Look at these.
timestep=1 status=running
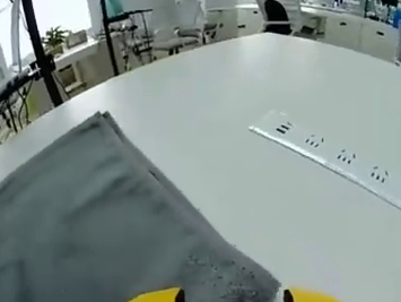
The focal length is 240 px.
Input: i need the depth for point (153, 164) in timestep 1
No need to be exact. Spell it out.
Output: Two hundred sixty millimetres
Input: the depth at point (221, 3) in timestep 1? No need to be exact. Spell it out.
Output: Three thousand seven hundred six millimetres
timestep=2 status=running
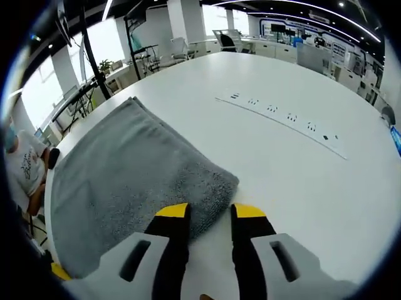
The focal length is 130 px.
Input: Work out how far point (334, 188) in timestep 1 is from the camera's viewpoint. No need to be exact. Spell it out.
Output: One hundred ninety-three millimetres
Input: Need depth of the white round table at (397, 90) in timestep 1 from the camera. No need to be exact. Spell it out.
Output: Three hundred sixty millimetres
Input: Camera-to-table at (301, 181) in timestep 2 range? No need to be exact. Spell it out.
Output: One hundred twenty-six millimetres
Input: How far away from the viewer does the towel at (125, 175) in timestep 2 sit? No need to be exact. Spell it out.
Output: One hundred fifty-seven millimetres
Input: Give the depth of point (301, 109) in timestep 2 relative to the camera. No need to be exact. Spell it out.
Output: Two hundred nineteen millimetres
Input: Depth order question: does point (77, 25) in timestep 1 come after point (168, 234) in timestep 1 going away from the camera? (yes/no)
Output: Yes
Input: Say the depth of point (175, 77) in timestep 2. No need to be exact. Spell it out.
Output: Four hundred nineteen millimetres
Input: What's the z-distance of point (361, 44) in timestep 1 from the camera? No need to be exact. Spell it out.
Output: One thousand seven hundred ninety-nine millimetres
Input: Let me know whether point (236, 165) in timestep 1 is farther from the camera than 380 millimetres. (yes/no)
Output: No
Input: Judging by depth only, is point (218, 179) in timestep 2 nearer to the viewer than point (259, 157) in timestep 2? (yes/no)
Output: Yes
